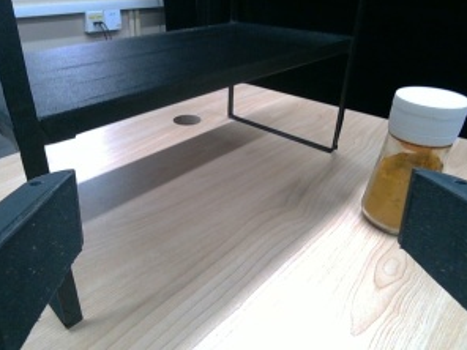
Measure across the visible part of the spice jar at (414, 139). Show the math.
True span ≈ 16.6 cm
Opposite edges: (378, 226), (437, 88)
Span in the image = √((437 − 378)² + (226 − 88)²) = 150 px
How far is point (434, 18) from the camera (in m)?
1.03
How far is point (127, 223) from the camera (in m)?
0.40
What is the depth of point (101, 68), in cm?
31.0
